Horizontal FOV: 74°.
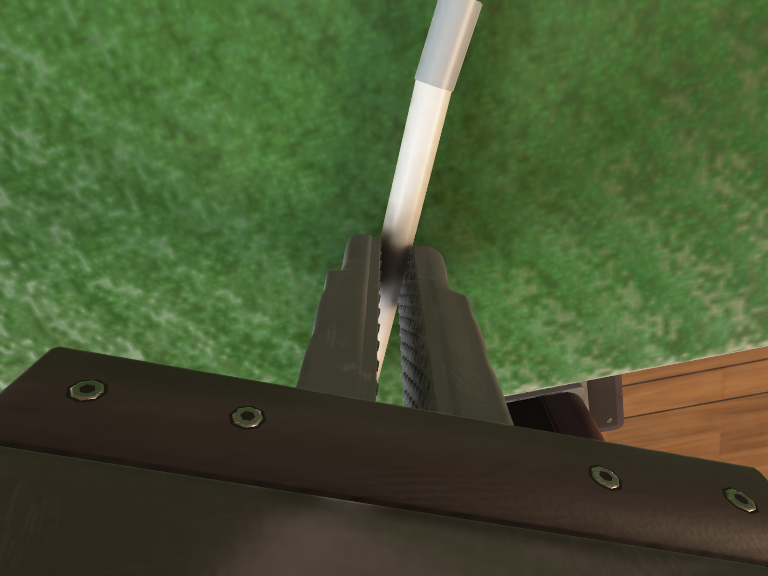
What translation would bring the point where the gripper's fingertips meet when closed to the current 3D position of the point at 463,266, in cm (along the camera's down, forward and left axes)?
(-0.2, 1.9, -3.0)

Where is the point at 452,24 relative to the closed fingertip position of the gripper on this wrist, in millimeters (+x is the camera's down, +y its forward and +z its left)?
(-70, -39, -18)

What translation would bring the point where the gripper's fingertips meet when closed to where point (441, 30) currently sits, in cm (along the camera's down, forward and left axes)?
(-6.9, -3.7, -1.5)

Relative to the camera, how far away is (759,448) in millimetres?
1177

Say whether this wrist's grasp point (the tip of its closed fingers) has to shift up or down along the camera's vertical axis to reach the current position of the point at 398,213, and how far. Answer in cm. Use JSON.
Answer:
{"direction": "up", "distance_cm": 1.9}

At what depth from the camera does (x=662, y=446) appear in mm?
1176

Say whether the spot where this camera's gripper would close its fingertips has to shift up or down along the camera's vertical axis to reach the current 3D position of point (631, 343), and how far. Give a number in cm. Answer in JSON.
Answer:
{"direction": "down", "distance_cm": 3.0}

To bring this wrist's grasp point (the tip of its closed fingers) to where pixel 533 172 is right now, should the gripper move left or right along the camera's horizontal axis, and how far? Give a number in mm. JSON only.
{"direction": "right", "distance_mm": 53}

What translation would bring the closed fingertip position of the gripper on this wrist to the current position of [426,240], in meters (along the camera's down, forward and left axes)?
(-0.012, 0.014, -0.015)

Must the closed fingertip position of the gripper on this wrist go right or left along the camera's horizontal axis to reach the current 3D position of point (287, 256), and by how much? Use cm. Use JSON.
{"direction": "left", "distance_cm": 4.1}

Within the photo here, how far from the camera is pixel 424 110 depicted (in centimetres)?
15.8

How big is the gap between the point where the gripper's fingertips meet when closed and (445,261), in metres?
0.029

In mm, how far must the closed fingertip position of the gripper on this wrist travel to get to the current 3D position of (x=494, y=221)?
46

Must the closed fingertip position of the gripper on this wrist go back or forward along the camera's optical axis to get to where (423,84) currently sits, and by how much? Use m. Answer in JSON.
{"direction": "back", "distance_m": 0.030}

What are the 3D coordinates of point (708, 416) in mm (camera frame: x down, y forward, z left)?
(289, 1138, -730)

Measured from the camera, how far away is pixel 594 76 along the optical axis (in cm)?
17.4

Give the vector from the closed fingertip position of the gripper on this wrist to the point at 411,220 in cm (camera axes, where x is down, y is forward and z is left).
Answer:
(-1.7, -1.2, -0.7)

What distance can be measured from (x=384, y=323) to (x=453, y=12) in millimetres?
105
